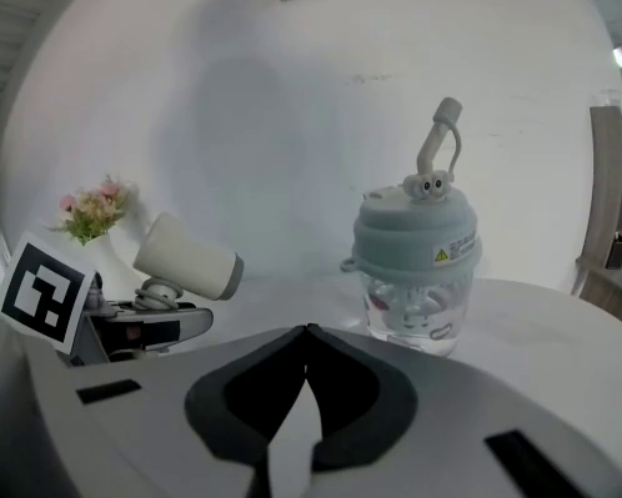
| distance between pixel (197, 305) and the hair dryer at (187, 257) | 21.3 cm |
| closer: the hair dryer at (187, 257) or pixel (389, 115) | The hair dryer at (187, 257) |
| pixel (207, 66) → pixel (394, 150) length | 38.3 cm |
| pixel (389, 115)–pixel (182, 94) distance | 39.2 cm |
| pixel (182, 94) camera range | 25.1 cm |
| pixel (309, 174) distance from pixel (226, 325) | 28.4 cm |
